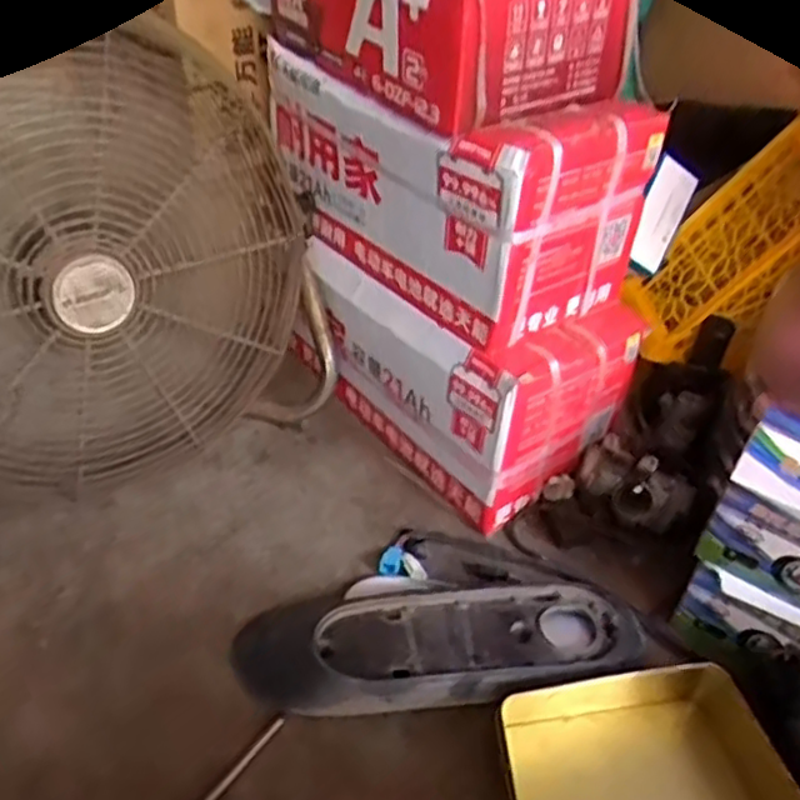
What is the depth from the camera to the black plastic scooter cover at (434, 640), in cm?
71.1
